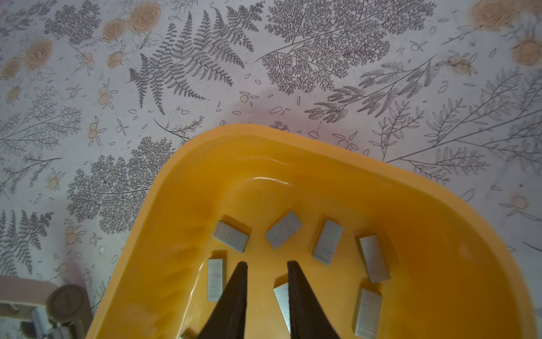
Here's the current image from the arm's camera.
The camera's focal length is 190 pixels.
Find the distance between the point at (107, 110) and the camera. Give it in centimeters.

20.0 centimeters.

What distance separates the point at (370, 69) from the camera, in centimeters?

16.1 centimeters.

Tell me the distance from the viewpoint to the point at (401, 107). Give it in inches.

5.9 inches.

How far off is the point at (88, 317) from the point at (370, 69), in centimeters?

30.6 centimeters.

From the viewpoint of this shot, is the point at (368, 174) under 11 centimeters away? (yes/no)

Yes.

